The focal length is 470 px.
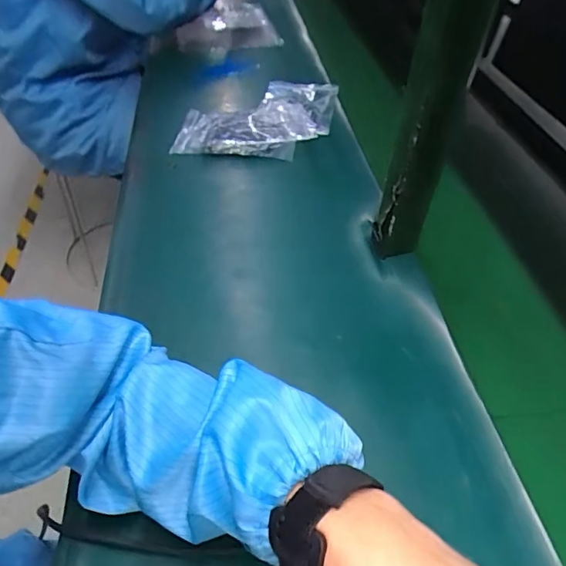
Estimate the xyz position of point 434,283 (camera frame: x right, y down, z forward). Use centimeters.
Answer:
(17.9, 0.0, 55.6)

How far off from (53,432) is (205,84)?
929 mm

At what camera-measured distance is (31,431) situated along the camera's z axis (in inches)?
10.99

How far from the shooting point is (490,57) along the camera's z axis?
2.923 feet

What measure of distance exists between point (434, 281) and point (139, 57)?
1.012 m

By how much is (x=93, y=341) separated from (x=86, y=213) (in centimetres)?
133.6

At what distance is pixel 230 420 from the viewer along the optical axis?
25.2 centimetres

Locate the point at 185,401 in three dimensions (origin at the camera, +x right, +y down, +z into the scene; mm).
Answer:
(-64, 78, 308)

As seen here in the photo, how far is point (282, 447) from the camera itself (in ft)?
0.817

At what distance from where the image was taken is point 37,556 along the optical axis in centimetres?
45.5

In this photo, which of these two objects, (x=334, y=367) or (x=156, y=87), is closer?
(x=334, y=367)

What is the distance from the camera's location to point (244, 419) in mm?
253

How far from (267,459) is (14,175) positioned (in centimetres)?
196.3

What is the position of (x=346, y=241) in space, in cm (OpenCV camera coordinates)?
(7.8, -5.1, 57.9)

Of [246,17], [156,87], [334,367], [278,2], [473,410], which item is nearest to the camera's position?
[473,410]

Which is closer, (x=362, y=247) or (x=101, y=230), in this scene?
(x=362, y=247)

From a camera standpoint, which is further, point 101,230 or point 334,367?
point 101,230

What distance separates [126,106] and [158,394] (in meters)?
1.042

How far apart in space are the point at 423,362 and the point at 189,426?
24.8 cm

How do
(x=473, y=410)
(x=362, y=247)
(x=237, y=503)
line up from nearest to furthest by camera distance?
(x=237, y=503), (x=473, y=410), (x=362, y=247)

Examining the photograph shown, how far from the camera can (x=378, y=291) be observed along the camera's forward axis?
512mm

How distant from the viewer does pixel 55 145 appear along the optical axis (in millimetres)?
1167

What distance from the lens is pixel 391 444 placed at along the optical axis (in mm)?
425
